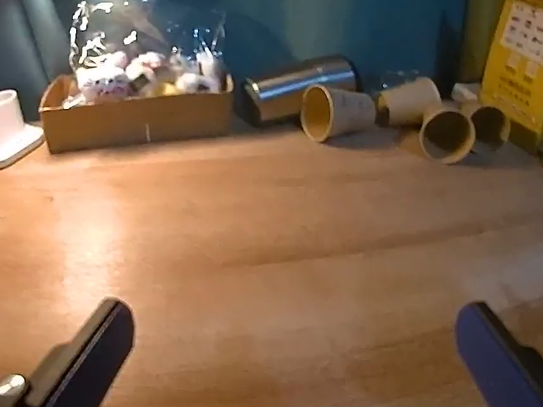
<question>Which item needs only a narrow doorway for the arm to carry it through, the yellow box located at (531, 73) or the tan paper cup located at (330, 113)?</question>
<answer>The tan paper cup.</answer>
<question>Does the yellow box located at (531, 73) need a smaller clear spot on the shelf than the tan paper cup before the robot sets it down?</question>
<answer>No.</answer>
